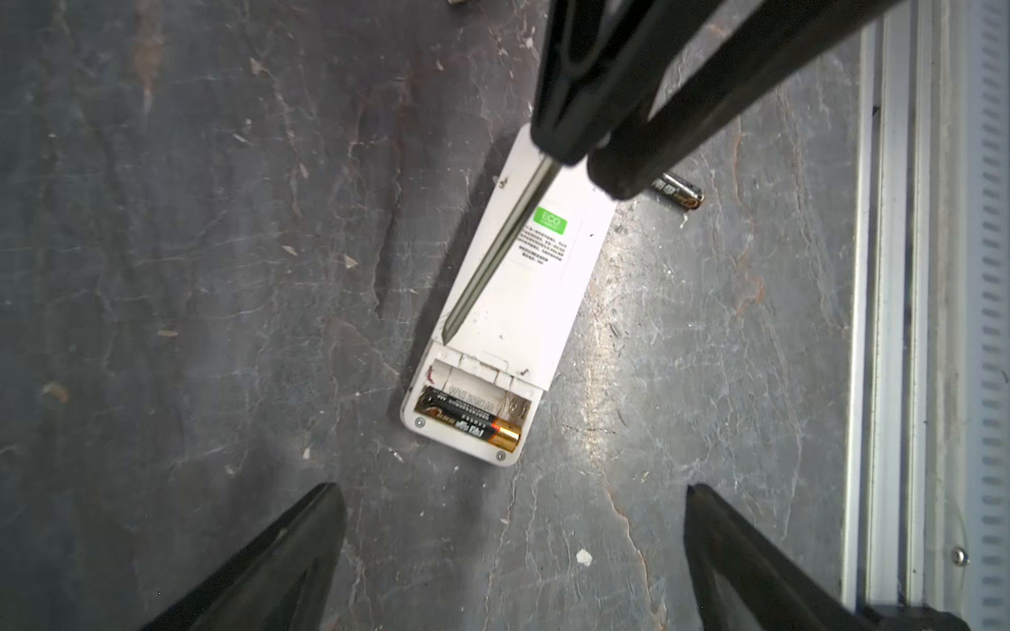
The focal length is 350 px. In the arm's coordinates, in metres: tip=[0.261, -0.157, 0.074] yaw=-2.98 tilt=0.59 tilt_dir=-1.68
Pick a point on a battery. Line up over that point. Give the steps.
Battery: pixel (447, 408)
Where the gripper would land: (485, 450)
Gap right in the image ≈ -0.016 m
Gap up in the image ≈ 0.017 m
Image right, in the arm's axes = (cos(yaw), sin(yaw)) = (cos(-2.98), sin(-2.98)) = (-0.987, -0.161)
Image up, in the arm's axes = (-sin(yaw), cos(yaw)) = (0.161, -0.987)
Move = gap right · image right + gap up · image up = -0.016 · (-0.987, -0.161) + 0.017 · (0.161, -0.987) = (0.019, -0.014) m
Target = tip + move = (0.261, -0.157) + (0.019, -0.014) = (0.280, -0.171) m
Distance to move = √(0.019² + (-0.014)²) = 0.024 m
Lined up to begin with (within 0.02 m)? 0.024 ≥ 0.02, so no
